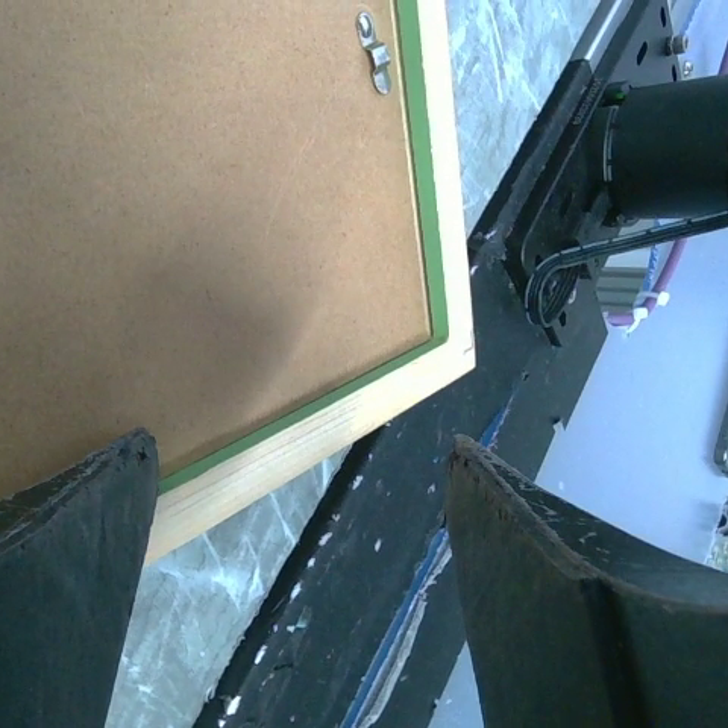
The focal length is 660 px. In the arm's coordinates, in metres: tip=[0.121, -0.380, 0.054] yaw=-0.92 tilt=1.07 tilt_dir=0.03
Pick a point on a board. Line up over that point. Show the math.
Board: pixel (75, 219)
Going straight down, the gripper lands at: (220, 427)
Gap right in the image ≈ -0.038 m
Gap up in the image ≈ 0.049 m
Image right, in the arm's axes = (cos(yaw), sin(yaw)) = (cos(-0.92), sin(-0.92)) = (0.606, -0.796)
Image up, in the arm's axes = (-sin(yaw), cos(yaw)) = (0.796, 0.606)
Move = gap right × image right + gap up × image up = -0.038 × (0.606, -0.796) + 0.049 × (0.796, 0.606) = (0.016, 0.060) m
New position = tip + move = (0.121, -0.380) + (0.016, 0.060) = (0.137, -0.320) m
Distance to move = √(0.016² + 0.060²) = 0.062 m
Lined up already (within 0.02 m)? 0.062 ≥ 0.02, so no
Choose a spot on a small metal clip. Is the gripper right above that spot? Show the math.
Small metal clip: pixel (378, 53)
Going straight down, the gripper lands at: (220, 427)
Gap right in the image ≈ 0.053 m
Gap up in the image ≈ 0.106 m
Image right, in the arm's axes = (cos(yaw), sin(yaw)) = (cos(-0.92), sin(-0.92)) = (0.606, -0.796)
Image up, in the arm's axes = (-sin(yaw), cos(yaw)) = (0.796, 0.606)
Move = gap right × image right + gap up × image up = 0.053 × (0.606, -0.796) + 0.106 × (0.796, 0.606) = (0.116, 0.022) m
New position = tip + move = (0.121, -0.380) + (0.116, 0.022) = (0.237, -0.358) m
Distance to move = √(0.116² + 0.022²) = 0.118 m
Lined up (within 0.02 m)? 0.118 ≥ 0.02, so no
